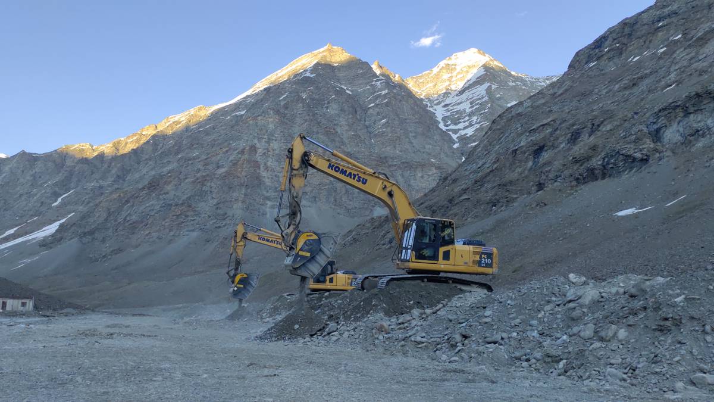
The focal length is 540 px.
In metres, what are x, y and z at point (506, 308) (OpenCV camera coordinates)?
(3.59, 2.57, 12.99)

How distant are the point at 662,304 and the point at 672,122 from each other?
1218 inches

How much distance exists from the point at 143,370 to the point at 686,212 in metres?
22.6

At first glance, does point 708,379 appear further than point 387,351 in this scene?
No

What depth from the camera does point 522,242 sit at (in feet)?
105

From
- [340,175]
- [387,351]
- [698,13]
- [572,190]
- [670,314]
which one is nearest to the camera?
[670,314]

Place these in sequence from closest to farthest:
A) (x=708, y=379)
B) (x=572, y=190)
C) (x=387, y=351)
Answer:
1. (x=708, y=379)
2. (x=387, y=351)
3. (x=572, y=190)

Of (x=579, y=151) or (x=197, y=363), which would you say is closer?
(x=197, y=363)

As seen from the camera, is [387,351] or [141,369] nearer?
[141,369]

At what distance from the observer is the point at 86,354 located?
11953mm

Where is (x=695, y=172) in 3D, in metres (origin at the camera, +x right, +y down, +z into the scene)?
(17.93, -1.51, 28.66)

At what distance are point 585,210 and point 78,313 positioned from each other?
36107 mm

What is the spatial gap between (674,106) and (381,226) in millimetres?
31315

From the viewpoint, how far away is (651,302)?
1022 centimetres

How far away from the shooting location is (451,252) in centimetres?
1866

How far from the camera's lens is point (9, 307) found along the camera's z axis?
3662 cm

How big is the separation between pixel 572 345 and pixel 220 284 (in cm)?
5658

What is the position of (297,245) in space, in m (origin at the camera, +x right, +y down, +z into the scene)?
(-1.77, 1.30, 16.02)

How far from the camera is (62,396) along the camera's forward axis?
7375 millimetres

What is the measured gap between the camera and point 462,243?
19281mm

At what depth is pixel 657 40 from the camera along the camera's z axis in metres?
51.5

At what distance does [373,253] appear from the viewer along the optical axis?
5241 cm

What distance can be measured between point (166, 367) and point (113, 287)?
6415 cm
